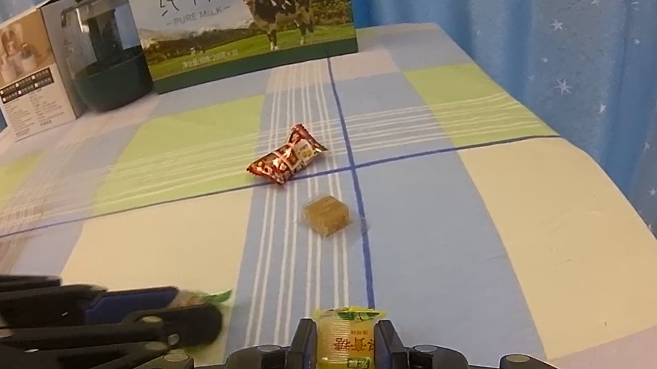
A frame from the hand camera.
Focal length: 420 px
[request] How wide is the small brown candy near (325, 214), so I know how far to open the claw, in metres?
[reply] 0.025 metres
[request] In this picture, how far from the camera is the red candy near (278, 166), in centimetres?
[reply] 29.0 centimetres
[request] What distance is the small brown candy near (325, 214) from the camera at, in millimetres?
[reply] 247 millimetres
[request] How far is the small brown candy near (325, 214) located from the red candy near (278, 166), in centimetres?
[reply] 6.5 centimetres
